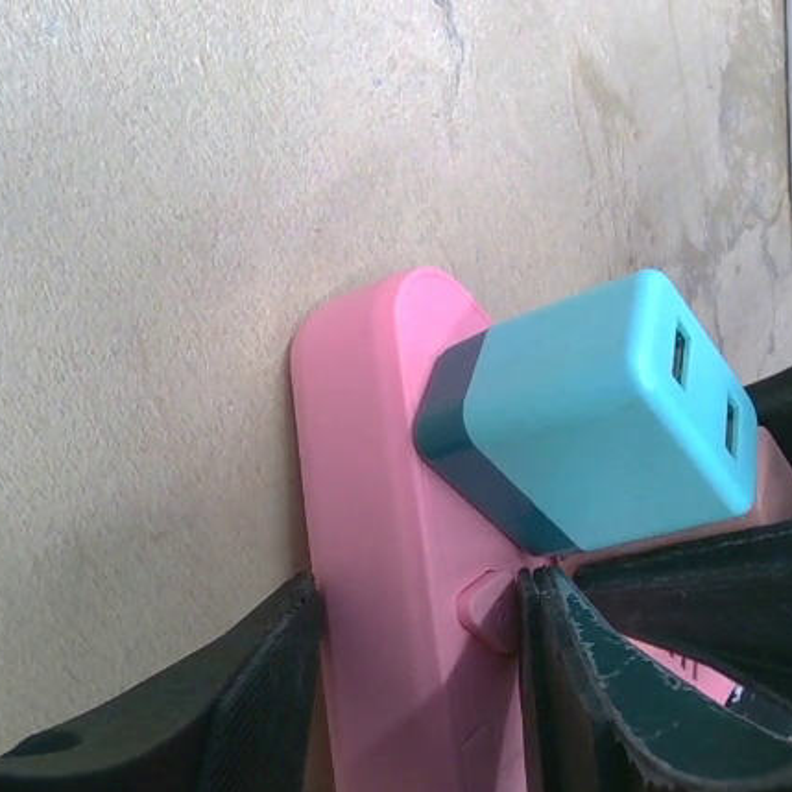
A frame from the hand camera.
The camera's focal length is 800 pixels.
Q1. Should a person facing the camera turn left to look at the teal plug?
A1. Yes

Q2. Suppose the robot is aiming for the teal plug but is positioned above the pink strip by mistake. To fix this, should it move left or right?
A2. Right

